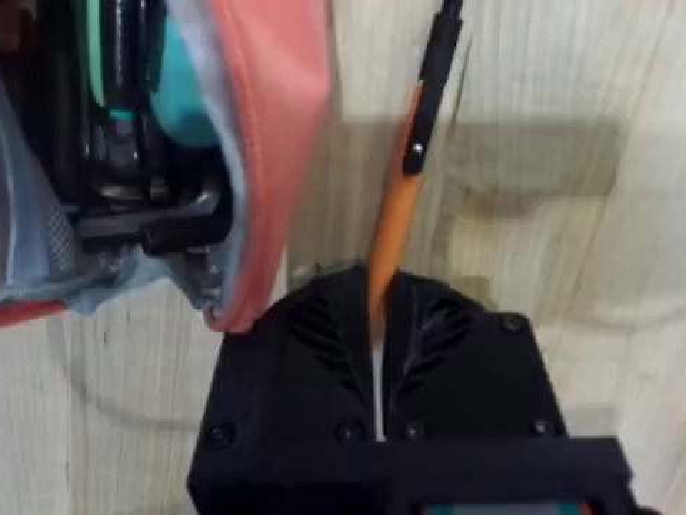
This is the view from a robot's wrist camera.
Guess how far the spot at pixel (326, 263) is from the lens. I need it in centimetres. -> 20.6 cm
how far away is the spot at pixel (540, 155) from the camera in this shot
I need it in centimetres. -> 19.3 cm
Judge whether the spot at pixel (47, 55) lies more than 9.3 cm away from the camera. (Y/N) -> Y
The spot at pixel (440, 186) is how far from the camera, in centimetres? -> 19.7 cm
